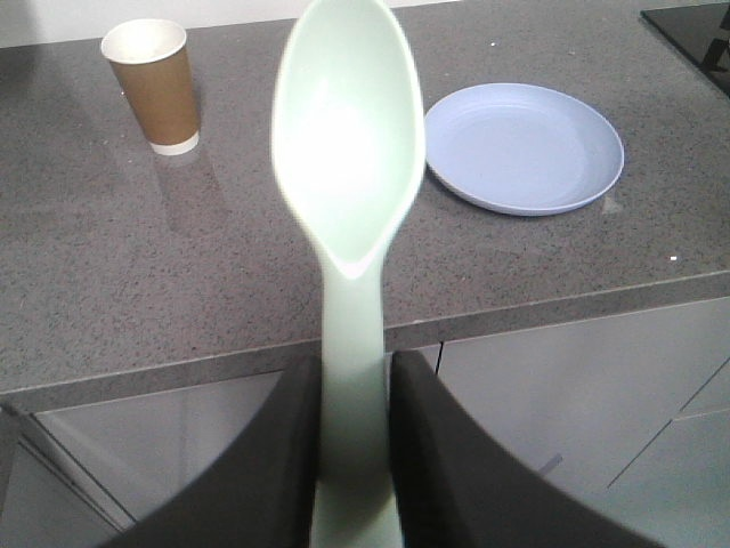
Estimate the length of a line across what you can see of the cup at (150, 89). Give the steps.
Physical span ≈ 7.5 cm
Opposite edges: (128, 101), (190, 69)
Span in pixels = sqrt((190 - 128)^2 + (101 - 69)^2) = 70 px
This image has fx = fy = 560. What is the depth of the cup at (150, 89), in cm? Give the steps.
Distance = focal length * physical span / span in pixels = 560 * 7.5 / 70 = 60.0 cm
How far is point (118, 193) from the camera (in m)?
0.629
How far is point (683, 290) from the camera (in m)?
0.558
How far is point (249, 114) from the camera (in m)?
0.725
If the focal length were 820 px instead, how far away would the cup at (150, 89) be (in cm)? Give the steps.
Distance = focal length * physical span / span in pixels = 820 * 7.5 / 70 = 87.9 cm
